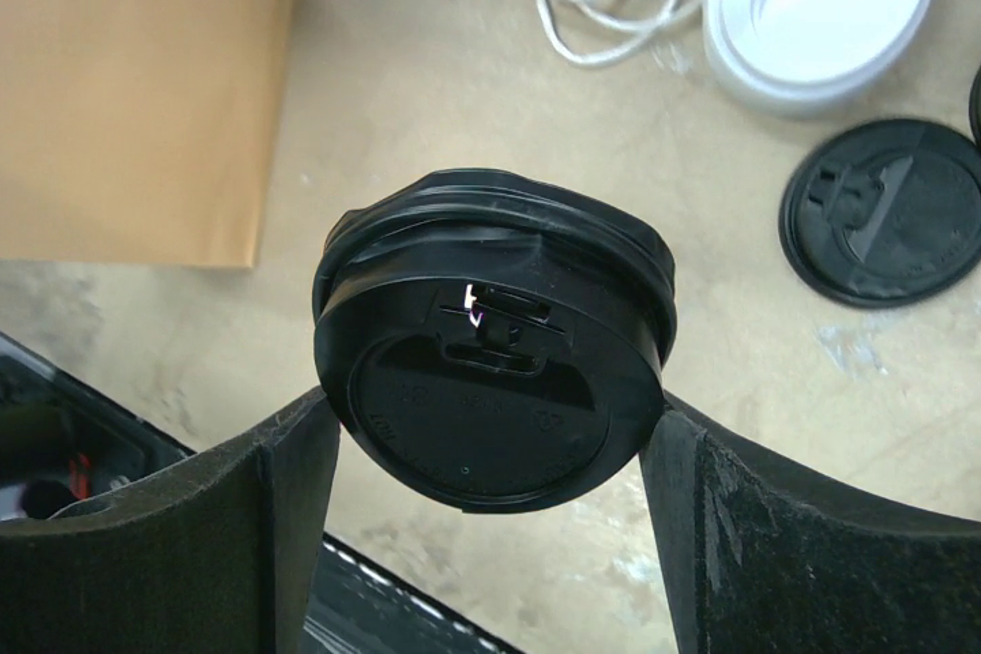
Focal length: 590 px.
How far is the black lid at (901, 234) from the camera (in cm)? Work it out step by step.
Physical size ≈ 8.3 cm
Edge pixels: (849, 131), (931, 294)
Size in pixels = √((931 - 849)² + (294 - 131)²) = 182 px
Depth = focal length × physical size / size in pixels = 590 × 8.3 / 182 = 26.9 cm
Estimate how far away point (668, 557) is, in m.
0.122
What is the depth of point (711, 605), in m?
0.098
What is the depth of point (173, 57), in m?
0.317
